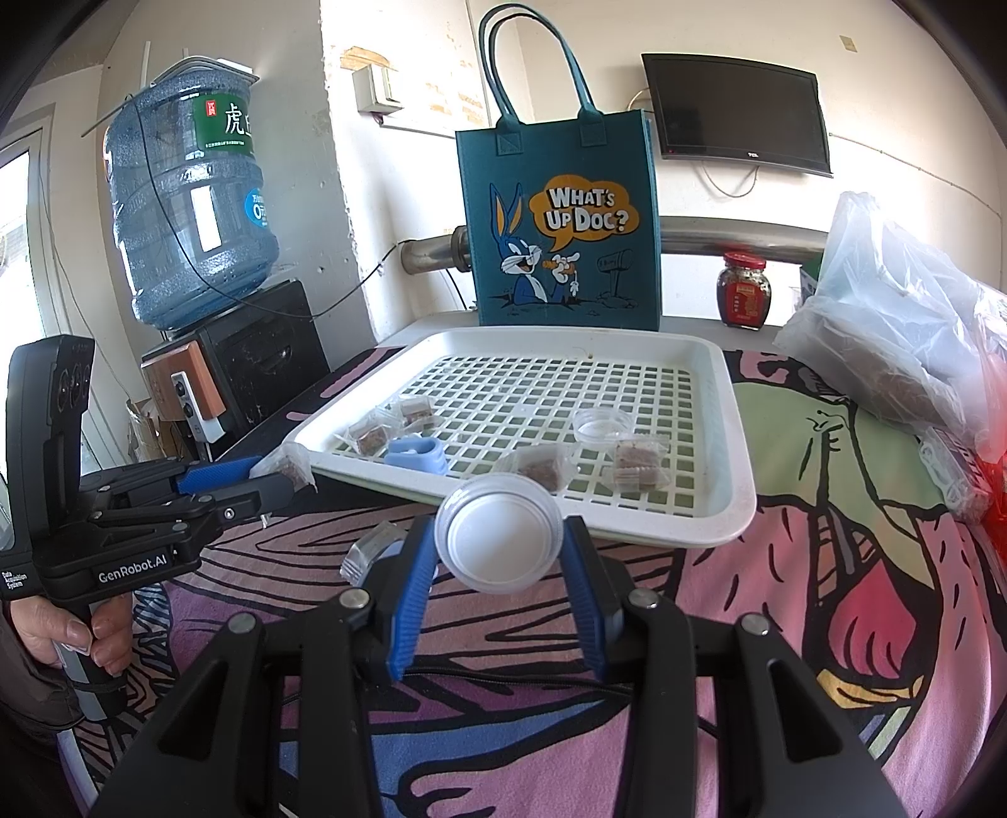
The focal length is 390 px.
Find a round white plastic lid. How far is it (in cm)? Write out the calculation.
Pixel: (498, 529)
Edges: (498, 474), (498, 593)
Apparent span = 593 - 474 = 119 px
Real span ≈ 3.9 cm
Depth = focal length × real span / apparent span = 390 × 3.9 / 119 = 12.8 cm
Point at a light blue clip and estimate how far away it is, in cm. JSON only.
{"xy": [417, 452], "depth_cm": 25.1}
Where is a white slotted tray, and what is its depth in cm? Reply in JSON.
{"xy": [505, 390], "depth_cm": 34.4}
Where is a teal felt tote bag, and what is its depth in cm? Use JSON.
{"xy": [561, 200], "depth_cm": 43.6}
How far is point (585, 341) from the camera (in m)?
0.374
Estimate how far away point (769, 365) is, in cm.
32.9
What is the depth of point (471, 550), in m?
0.119
